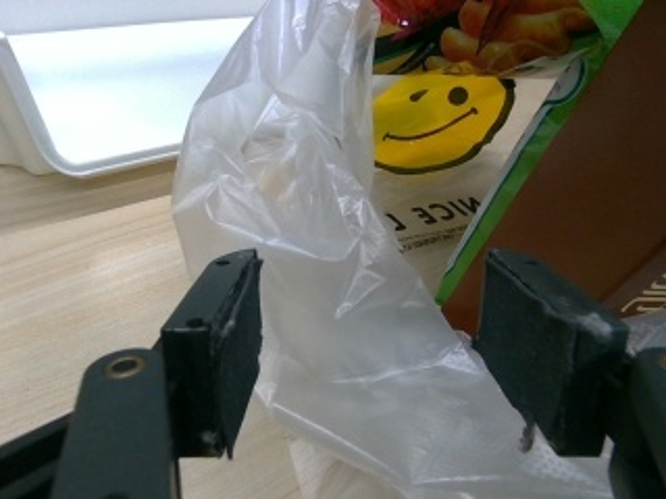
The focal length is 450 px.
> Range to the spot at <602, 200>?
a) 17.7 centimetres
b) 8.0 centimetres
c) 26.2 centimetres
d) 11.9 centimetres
d
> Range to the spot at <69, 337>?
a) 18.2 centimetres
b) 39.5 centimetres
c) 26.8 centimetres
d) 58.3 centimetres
a
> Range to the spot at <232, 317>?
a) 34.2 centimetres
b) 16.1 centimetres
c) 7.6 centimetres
c
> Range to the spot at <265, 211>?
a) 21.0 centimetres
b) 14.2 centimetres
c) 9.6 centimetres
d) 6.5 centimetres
b
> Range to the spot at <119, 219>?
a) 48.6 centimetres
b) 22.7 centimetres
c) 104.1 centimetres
b
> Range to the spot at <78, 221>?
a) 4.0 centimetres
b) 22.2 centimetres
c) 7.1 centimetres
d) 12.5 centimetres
b
